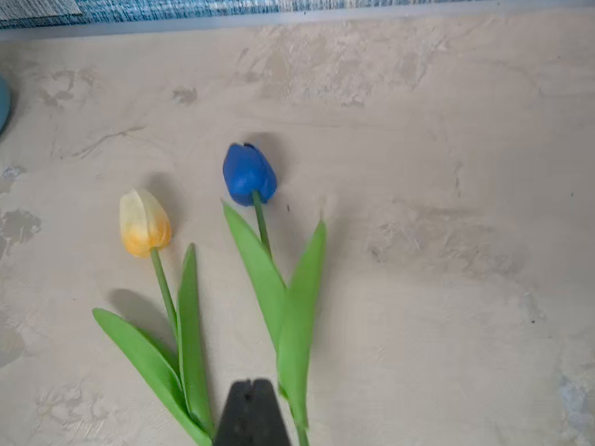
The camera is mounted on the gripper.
Prompt: With the gripper camera view in mind, would the yellow tulip at pixel (143, 219) be wider than 0.047 m? (yes/no)
Response: No

Prompt: left or right: which way does the blue tulip at pixel (247, 171) go to reach the yellow tulip at pixel (143, 219)?
Response: Left

